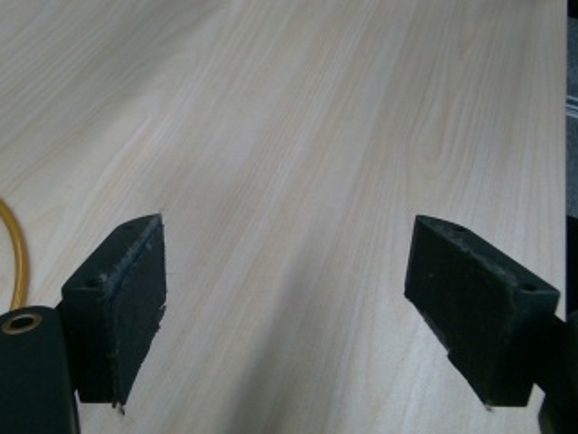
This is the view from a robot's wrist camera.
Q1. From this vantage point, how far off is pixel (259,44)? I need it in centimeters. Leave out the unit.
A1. 26.7

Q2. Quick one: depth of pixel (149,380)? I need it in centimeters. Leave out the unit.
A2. 15.3

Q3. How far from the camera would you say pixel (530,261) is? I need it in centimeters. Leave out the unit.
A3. 20.0

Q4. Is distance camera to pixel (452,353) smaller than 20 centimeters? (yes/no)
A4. yes

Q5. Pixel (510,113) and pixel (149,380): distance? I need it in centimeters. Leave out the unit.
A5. 25.2

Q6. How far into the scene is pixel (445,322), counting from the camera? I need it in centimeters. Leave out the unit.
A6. 9.3

